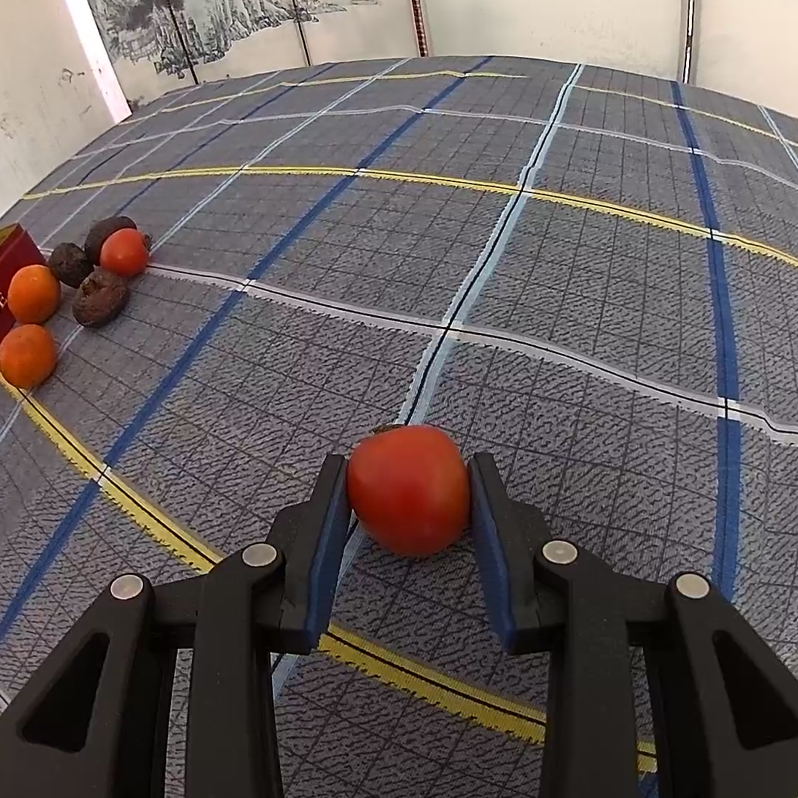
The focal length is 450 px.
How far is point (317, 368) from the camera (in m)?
0.17
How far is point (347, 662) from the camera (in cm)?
9.8
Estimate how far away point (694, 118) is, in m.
0.28
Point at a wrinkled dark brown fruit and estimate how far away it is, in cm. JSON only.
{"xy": [102, 295], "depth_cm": 19.9}
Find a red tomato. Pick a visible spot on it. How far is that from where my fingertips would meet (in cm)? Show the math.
Where the fingertips would meet: pixel (414, 478), depth ≈ 12.9 cm
Red tomato: pixel (407, 476), depth ≈ 10.3 cm
Ahead = object depth - fingertip depth = 10.3 - 12.9 = -2.6 cm
Right of the fingertips ≈ -0.2 cm
Down from the fingertips ≈ -0.8 cm
Distance = √(ahead² + right² + down²) = √((-2.6)² + (-0.2)² + (-0.8)²) = 2.7 cm
